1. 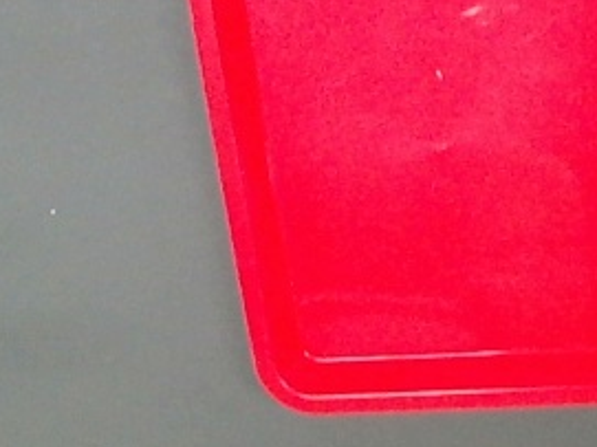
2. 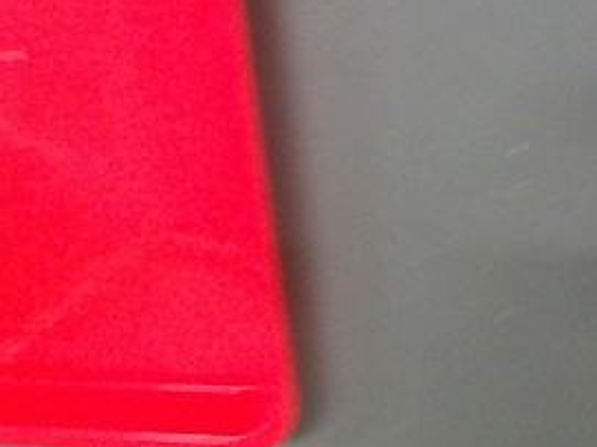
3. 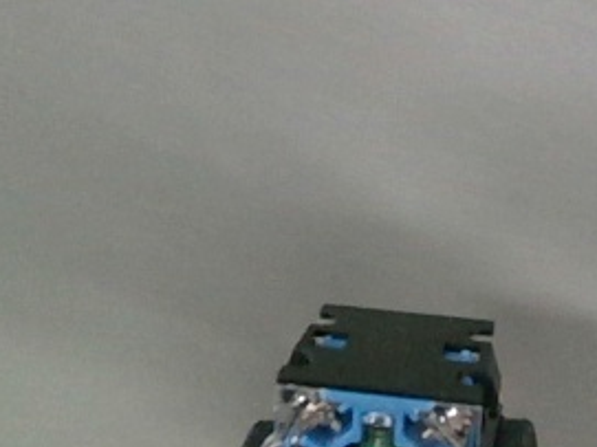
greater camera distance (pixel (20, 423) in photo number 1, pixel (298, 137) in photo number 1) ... pixel (20, 423) in photo number 1
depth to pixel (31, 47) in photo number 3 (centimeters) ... 22
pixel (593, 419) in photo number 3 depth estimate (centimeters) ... 20
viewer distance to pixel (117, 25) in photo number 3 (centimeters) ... 21
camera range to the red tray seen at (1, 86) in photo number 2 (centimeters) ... 44
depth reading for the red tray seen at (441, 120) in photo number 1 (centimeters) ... 51
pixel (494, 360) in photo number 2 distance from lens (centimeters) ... 42
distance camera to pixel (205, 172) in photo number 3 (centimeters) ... 21
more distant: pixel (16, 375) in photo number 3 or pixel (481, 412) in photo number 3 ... pixel (16, 375) in photo number 3
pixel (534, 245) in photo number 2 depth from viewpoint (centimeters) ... 39
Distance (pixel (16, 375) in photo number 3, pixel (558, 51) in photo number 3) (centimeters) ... 18
